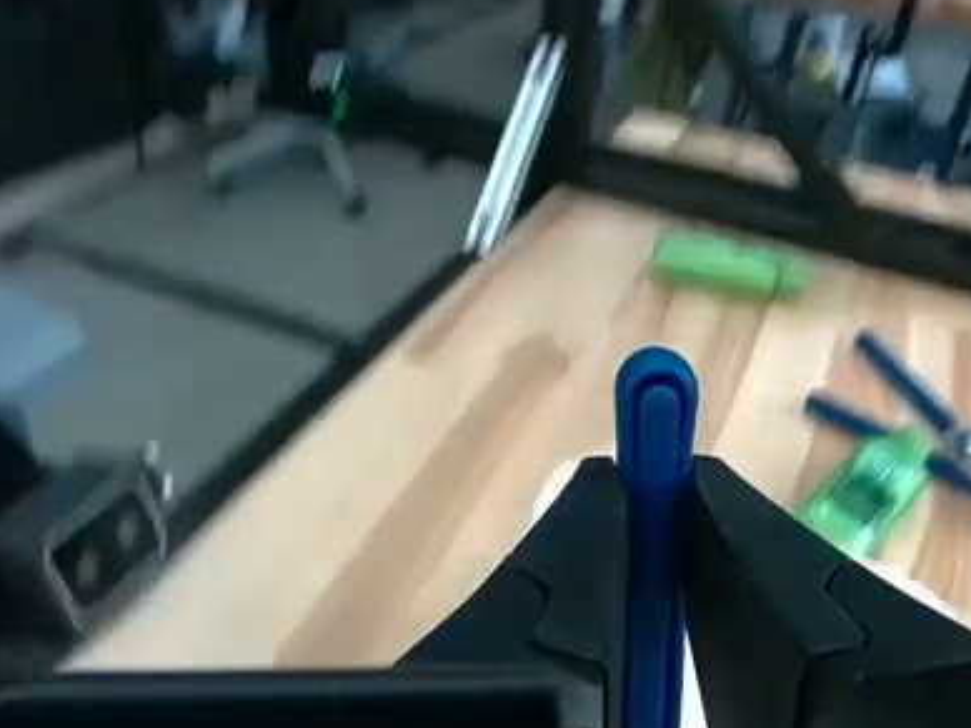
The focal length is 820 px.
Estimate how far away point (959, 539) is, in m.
0.380
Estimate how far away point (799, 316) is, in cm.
52.0
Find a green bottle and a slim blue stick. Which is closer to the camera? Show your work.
Green bottle: pixel (869, 494), depth ~ 36.7 cm
Slim blue stick: pixel (656, 386), depth ~ 10.0 cm
Compare the depths: 10.0 < 36.7
Closer to the camera: slim blue stick
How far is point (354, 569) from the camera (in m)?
0.336
